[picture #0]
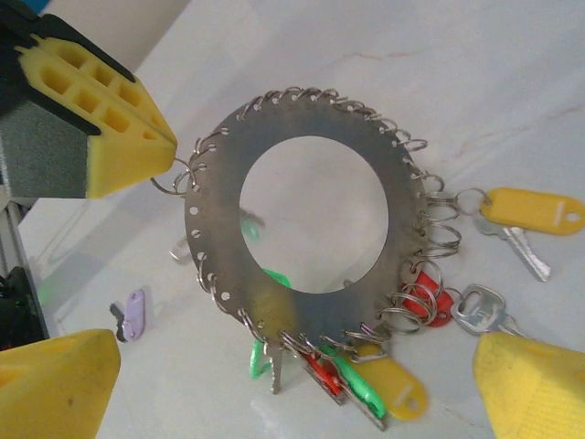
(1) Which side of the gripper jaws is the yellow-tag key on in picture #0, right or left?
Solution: right
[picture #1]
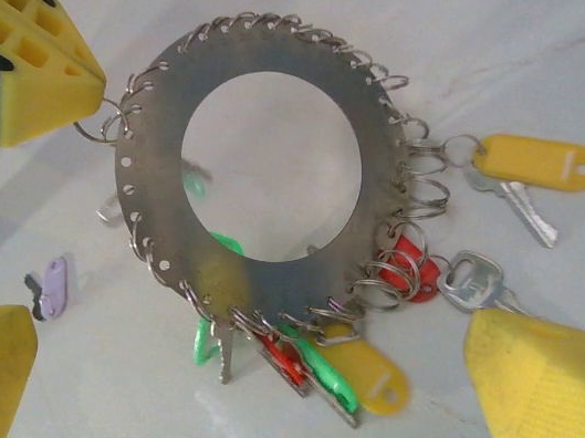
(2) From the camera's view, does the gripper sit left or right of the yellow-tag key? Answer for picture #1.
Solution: left
